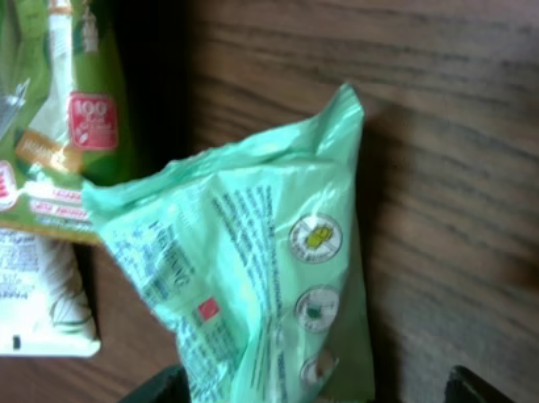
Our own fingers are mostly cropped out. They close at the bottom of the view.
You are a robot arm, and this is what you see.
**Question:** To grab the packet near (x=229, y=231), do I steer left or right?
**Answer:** left

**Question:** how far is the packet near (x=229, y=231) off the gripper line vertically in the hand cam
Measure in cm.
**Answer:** up by 2.6 cm

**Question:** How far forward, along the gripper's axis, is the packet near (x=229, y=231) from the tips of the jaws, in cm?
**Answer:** 2.8 cm

